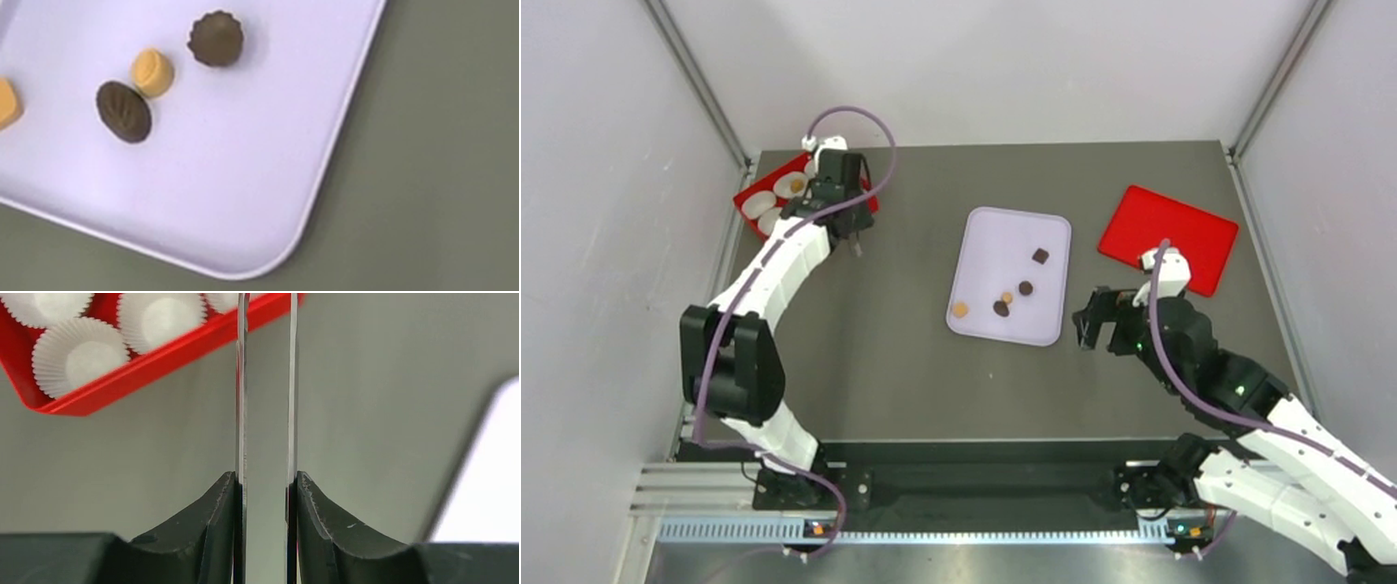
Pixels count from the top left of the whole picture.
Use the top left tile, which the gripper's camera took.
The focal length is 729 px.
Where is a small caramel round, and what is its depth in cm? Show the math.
Location: (152, 73)
Edge pixels: (152, 48), (152, 96)
Apparent size = 96 - 48 = 48 px
Real size ~ 2.5 cm
Depth = focal length * real size / apparent size = 729 * 2.5 / 48 = 38.0 cm
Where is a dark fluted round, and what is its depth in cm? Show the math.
Location: (216, 36)
Edge pixels: (216, 11), (216, 67)
Apparent size = 67 - 11 = 56 px
Real size ~ 2.8 cm
Depth = focal length * real size / apparent size = 729 * 2.8 / 56 = 36.4 cm
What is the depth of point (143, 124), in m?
0.386
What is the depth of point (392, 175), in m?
0.354
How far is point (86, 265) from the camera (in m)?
0.384
